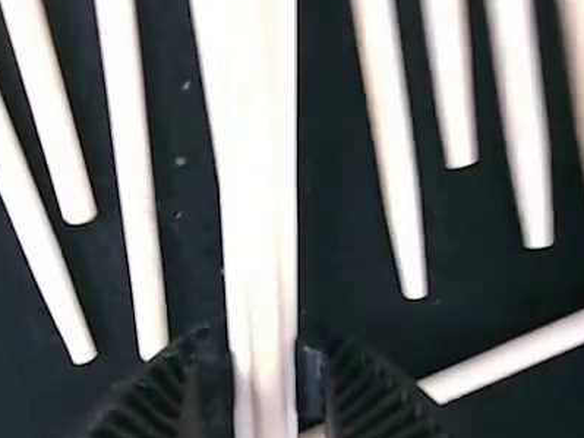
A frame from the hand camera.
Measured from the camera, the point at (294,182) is 12 cm away.
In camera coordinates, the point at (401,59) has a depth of 12 cm.
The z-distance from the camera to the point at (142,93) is 12 cm.
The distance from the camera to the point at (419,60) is 12 cm.
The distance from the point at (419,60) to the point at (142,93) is 5 cm.
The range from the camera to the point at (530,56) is 12 cm.
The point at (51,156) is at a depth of 12 cm.
